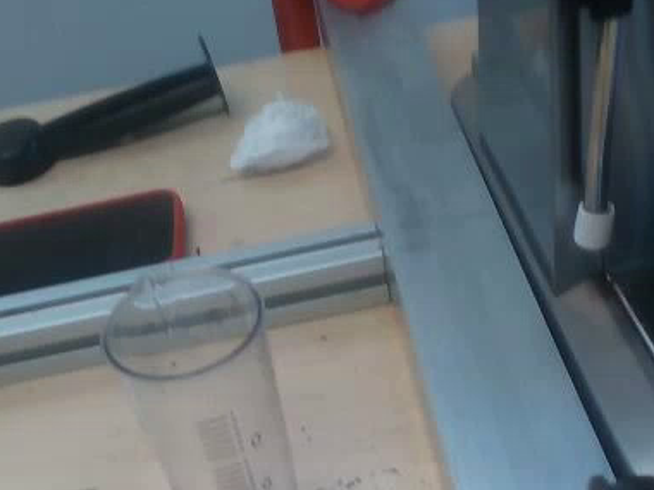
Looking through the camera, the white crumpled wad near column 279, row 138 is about 59.9cm away.
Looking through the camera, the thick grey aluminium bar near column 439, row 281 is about 42.5cm away.
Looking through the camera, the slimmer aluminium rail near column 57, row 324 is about 48.1cm away.
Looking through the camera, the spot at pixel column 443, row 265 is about 43.3cm away.
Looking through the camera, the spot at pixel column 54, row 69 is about 92.0cm away.
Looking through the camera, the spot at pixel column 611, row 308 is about 38.9cm away.
